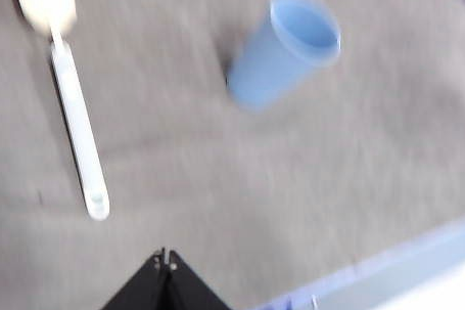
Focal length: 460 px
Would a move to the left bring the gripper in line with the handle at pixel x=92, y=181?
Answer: Yes
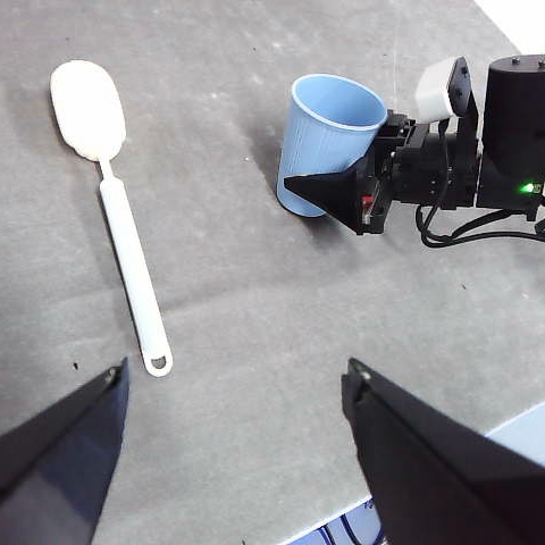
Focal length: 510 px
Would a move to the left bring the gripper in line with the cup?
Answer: No
